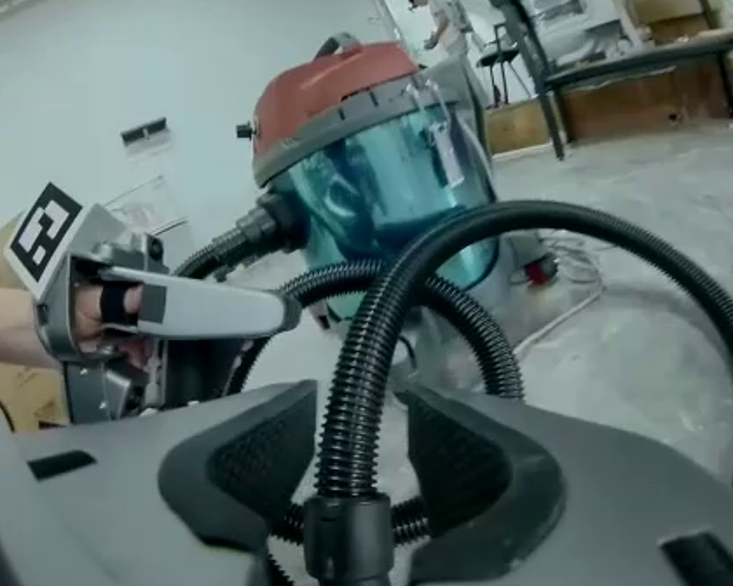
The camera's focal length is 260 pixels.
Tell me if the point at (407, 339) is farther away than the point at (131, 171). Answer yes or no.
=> No.
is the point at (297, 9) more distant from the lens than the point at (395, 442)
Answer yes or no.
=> Yes.
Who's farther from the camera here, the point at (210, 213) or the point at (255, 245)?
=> point at (210, 213)
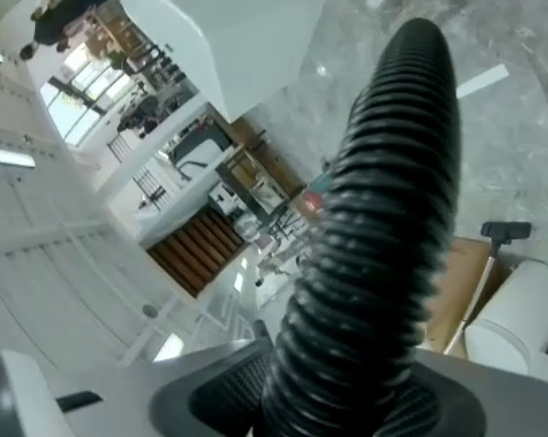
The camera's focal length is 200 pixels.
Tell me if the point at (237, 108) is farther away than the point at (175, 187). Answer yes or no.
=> No.
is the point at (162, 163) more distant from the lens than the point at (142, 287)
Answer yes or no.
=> Yes.
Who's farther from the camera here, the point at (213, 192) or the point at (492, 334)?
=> point at (213, 192)
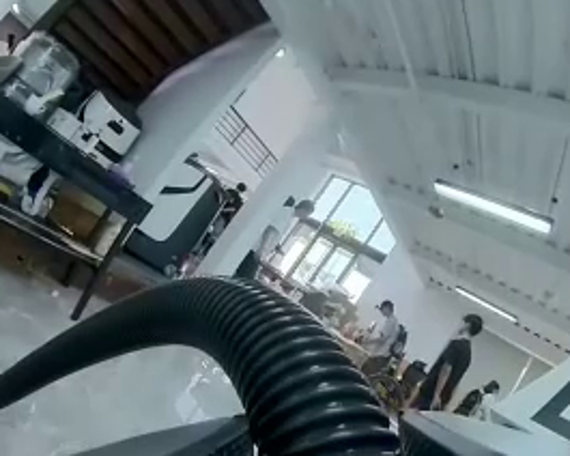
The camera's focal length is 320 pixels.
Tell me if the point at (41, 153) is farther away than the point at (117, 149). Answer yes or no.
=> No.
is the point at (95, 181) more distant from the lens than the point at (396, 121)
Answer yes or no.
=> No.
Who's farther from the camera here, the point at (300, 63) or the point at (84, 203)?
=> point at (300, 63)
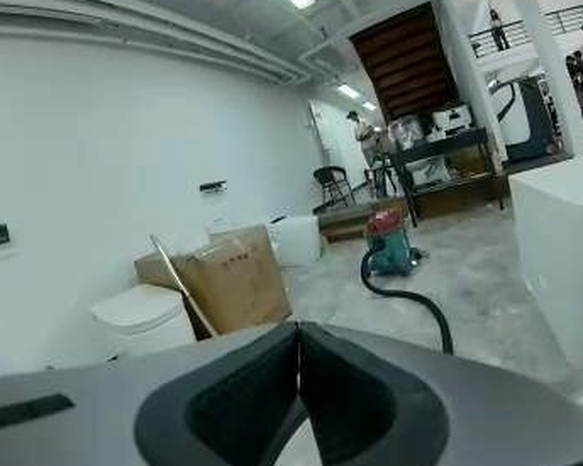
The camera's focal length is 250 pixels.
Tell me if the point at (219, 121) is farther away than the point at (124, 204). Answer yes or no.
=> Yes.
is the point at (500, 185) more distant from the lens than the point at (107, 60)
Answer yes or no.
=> Yes.
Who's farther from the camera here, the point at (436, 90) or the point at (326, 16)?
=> point at (436, 90)
